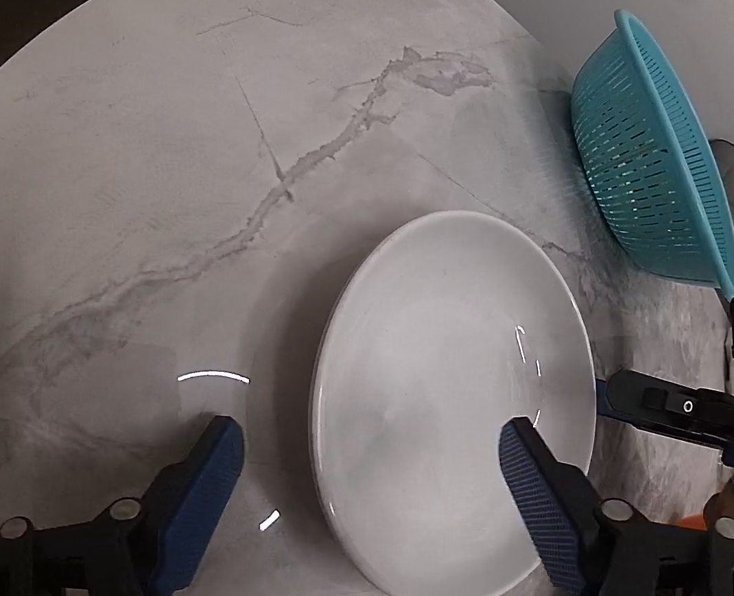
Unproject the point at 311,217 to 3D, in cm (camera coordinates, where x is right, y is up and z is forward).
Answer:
(-2.0, 2.9, 15.0)

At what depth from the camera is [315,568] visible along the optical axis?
12.5cm

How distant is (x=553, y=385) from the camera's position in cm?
20.3

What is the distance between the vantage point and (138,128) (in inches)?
4.70

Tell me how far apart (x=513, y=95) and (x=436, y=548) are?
26.8 centimetres

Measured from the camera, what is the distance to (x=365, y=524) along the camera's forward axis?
13.9 centimetres

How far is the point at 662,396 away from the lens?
17.7 centimetres

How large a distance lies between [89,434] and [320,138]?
132mm

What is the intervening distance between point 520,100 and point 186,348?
0.256m

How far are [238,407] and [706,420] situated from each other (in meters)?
0.213

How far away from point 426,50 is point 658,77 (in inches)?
12.03

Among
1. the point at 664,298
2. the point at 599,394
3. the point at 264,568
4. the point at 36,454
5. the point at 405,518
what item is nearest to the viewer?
the point at 36,454

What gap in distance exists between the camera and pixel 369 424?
0.485ft

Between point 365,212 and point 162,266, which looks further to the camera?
point 365,212

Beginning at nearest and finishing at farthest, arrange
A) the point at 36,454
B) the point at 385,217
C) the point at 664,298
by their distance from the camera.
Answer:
the point at 36,454 < the point at 385,217 < the point at 664,298

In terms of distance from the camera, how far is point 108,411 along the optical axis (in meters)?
0.102

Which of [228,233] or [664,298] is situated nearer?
[228,233]

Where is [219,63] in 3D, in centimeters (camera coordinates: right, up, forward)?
(-5.7, 9.1, 14.0)

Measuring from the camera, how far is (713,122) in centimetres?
67.5

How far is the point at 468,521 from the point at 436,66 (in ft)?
0.763

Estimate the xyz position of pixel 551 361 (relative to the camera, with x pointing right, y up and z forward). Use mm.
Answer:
(96, -32, 204)

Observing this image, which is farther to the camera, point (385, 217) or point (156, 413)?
point (385, 217)

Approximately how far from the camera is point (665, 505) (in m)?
0.304
